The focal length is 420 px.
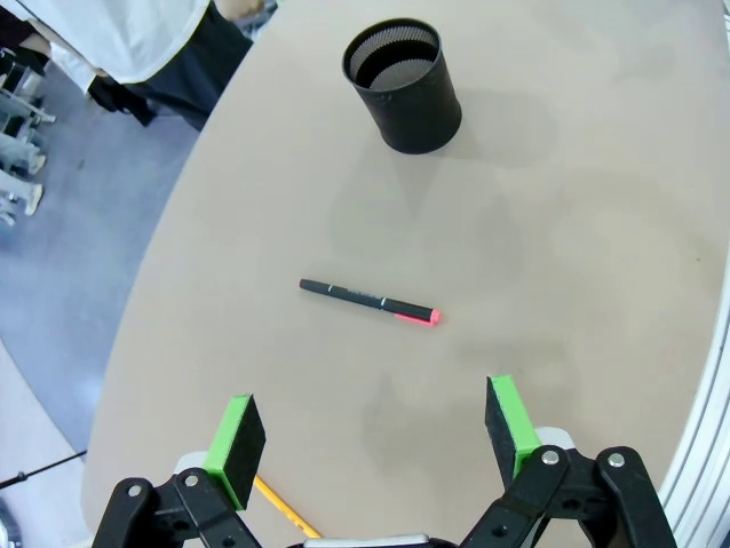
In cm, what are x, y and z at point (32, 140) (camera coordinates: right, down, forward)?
(-310.4, -126.9, 284.9)

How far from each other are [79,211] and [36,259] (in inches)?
25.40

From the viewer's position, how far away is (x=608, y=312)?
290 mm

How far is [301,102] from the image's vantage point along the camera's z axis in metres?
0.45

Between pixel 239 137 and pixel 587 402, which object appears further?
pixel 239 137

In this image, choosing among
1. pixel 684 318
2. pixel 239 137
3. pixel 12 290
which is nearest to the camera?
pixel 684 318

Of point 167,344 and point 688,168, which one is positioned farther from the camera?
point 167,344

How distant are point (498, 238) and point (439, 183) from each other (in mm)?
74

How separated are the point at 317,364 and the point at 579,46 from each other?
16.35 inches

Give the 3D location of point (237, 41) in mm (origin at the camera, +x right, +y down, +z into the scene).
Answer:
(-311, -569, 876)

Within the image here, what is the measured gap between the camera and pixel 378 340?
1.155 feet

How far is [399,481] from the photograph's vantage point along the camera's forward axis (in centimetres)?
31.6

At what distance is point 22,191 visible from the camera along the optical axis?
2382 millimetres

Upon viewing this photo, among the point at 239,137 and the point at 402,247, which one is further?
the point at 239,137

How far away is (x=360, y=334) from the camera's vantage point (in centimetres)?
35.9

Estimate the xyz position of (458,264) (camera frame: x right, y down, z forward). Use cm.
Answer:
(7.8, -0.8, 34.3)

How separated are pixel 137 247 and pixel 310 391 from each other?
1.89 metres

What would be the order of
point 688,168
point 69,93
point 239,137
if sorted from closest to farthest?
point 688,168 < point 239,137 < point 69,93

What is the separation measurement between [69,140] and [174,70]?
2.63m

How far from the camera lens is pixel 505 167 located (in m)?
0.35

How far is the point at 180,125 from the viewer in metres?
2.00

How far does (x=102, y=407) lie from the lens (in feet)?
1.51

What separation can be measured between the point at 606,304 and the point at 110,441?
22.89 inches
